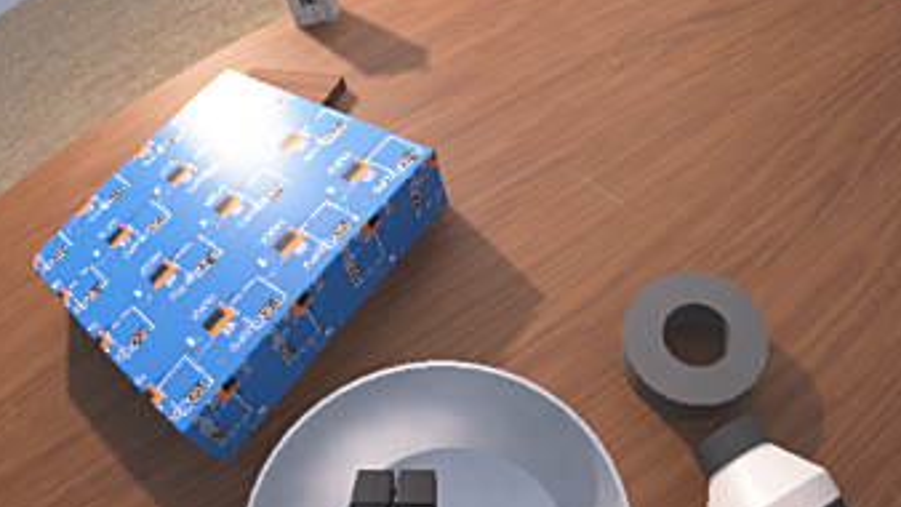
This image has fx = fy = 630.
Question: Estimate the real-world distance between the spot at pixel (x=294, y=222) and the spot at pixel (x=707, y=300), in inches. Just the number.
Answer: 7.9

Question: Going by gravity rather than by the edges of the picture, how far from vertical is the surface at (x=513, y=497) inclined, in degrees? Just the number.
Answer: 90

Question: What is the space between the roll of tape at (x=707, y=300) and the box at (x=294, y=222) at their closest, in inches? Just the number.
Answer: 4.7

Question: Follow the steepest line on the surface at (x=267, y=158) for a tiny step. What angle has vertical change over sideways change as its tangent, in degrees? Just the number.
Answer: 0

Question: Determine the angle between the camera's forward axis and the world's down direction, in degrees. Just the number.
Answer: 37

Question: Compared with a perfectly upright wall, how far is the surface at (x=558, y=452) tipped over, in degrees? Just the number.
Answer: 26

